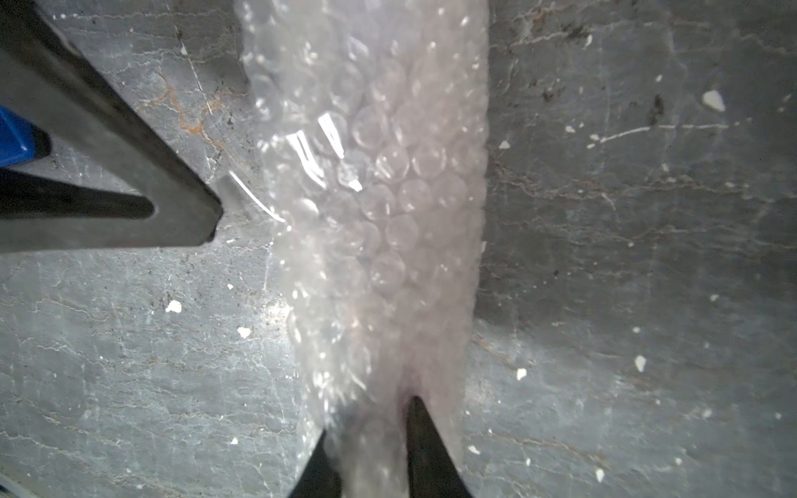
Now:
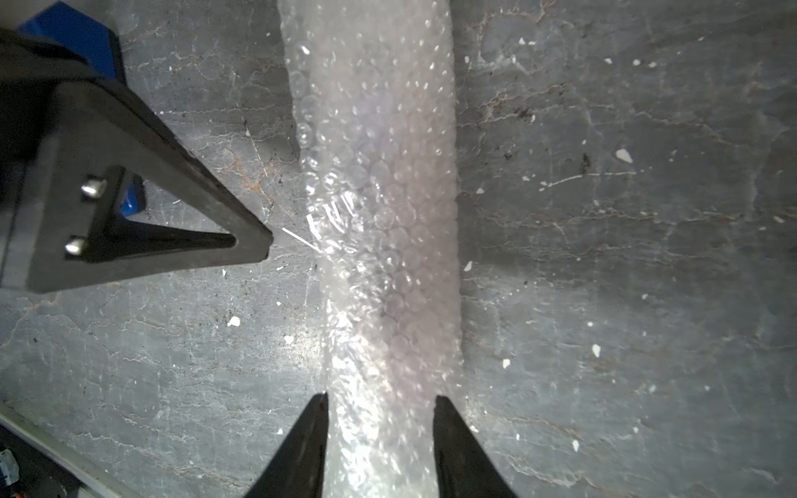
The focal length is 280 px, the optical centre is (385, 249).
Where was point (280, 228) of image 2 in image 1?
[230, 188]
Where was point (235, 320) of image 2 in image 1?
[176, 305]
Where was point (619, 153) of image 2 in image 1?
[707, 97]
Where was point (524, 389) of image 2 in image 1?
[542, 406]
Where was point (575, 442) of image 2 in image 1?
[600, 471]
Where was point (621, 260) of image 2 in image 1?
[688, 249]
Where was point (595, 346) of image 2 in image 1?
[640, 358]
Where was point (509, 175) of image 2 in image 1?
[546, 123]
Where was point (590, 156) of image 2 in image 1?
[666, 99]
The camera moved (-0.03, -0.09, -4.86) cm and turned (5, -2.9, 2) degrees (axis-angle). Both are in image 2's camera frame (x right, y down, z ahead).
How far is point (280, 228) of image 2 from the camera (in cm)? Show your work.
Match in image 1: (230, 188)
Lens distortion: small
Without the rotation = (230, 188) rotated by (-5, 2.9, -2) degrees = (248, 219)
Parallax in x = 248 - 280 = -32 px
Pixels from centre = 248 - 385 = -137 px
Depth = (focal length * move right - pixels from centre * move ahead) / parallax = (280 * (-0.03) - (-137) * (-4.86)) / (-32) = (-8.4 - 665.82) / (-32) = -674.22 / (-32) = 21.1 cm
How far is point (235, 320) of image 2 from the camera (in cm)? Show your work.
Match in image 1: (176, 305)
Lens distortion: small
Without the rotation = (176, 305) rotated by (-5, 2.9, -2) degrees = (195, 335)
Parallax in x = 195 - 235 = -40 px
Pixels from centre = 195 - 385 = -190 px
Depth = (focal length * move right - pixels from centre * move ahead) / parallax = (280 * (-0.03) - (-190) * (-4.86)) / (-40) = (-8.4 - 923.4) / (-40) = -931.8 / (-40) = 23.3 cm
